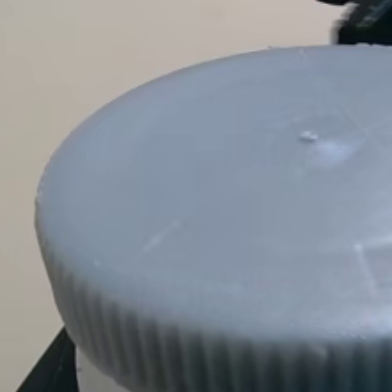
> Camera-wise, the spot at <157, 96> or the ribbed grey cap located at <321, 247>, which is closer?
the ribbed grey cap located at <321, 247>
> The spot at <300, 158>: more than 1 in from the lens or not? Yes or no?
yes
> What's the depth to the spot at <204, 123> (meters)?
0.081 m
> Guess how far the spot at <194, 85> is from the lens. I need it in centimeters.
8.9 cm
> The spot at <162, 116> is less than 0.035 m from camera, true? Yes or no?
no
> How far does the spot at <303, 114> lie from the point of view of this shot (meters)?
0.080 m
